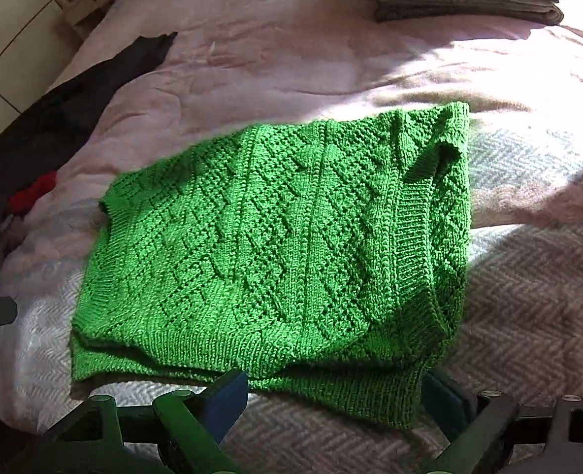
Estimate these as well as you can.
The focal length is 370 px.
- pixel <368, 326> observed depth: 24.4 cm
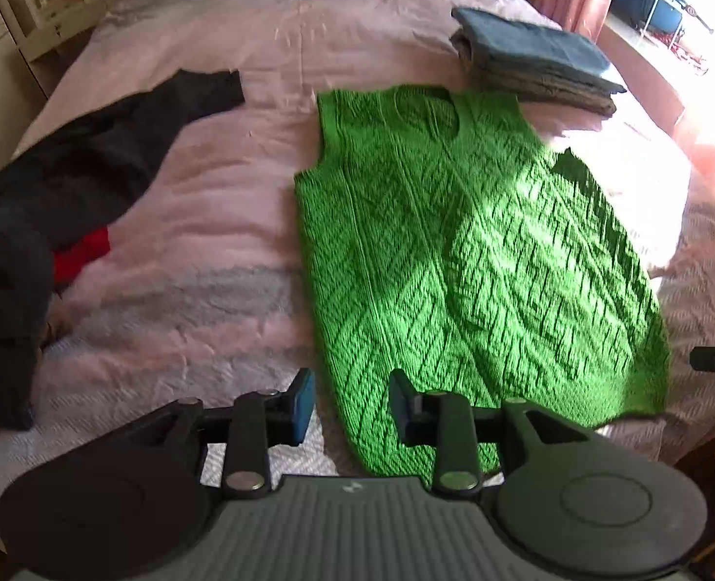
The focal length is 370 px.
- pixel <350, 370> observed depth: 29.6 cm
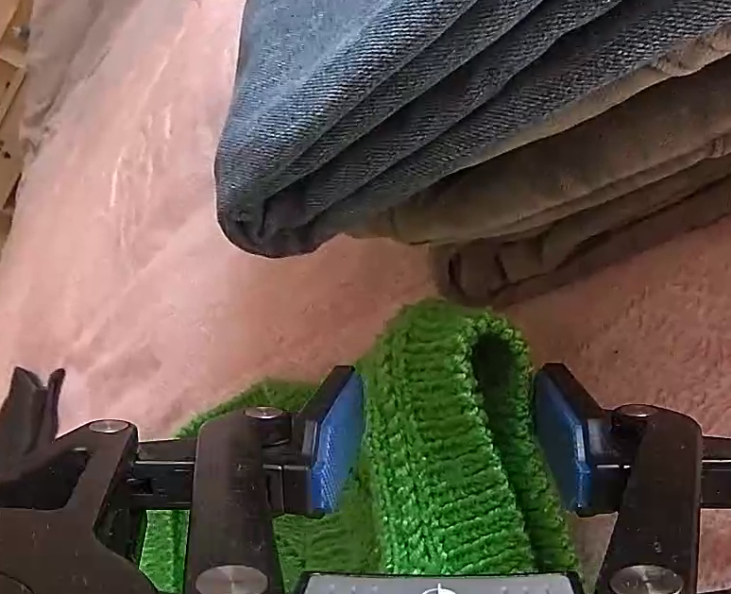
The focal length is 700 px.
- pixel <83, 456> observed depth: 8.9 cm
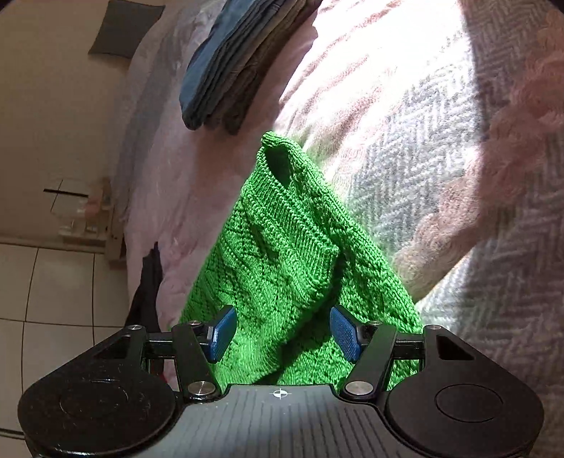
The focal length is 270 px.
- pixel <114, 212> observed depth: 171.4 cm
